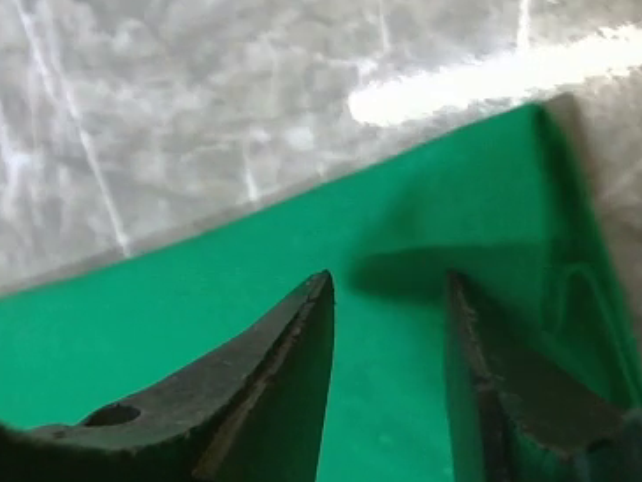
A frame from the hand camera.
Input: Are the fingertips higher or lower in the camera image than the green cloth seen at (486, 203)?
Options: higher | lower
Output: lower
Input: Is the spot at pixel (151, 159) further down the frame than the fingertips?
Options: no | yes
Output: no
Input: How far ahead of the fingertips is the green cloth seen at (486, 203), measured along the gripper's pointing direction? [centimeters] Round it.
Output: 1 cm
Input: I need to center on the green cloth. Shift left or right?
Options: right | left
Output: right
